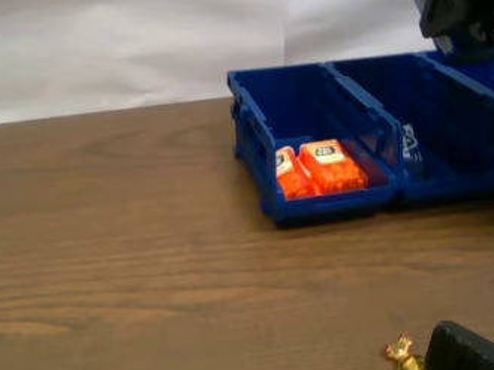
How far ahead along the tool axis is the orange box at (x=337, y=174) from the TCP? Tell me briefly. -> Close to 291 millimeters.
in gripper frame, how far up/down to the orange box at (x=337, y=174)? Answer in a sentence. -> Move the gripper 106 millimeters down.
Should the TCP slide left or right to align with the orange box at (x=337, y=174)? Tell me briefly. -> Right, I think.
